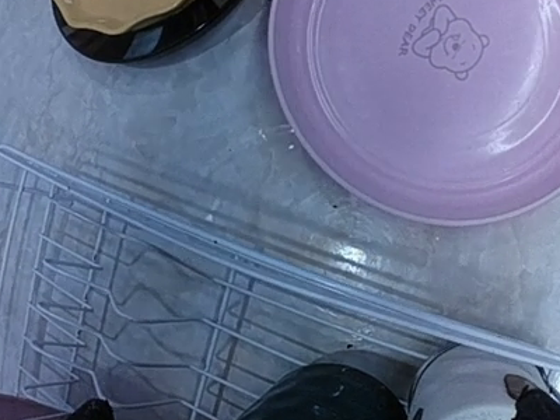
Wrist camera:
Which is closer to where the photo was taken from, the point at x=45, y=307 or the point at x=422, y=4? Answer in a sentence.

Between the point at x=45, y=307 and the point at x=422, y=4, the one closer to the camera is the point at x=422, y=4.

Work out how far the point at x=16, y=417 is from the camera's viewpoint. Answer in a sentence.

The distance from the camera to the point at x=16, y=417 is 11.2 in.

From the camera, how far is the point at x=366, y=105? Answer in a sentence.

The estimated depth of the point at x=366, y=105 from the camera is 11.0 in.

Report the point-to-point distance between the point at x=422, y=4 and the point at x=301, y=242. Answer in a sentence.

The real-world distance between the point at x=422, y=4 and the point at x=301, y=242 is approximately 6.3 in.

